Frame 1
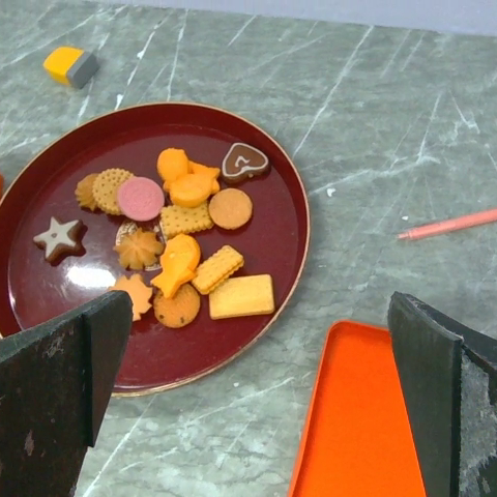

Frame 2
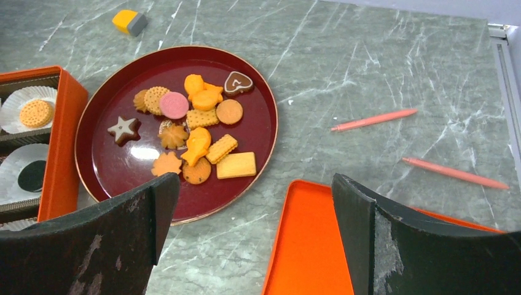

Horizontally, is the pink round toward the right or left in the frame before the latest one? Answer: left
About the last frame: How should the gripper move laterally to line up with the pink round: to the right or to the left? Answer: left
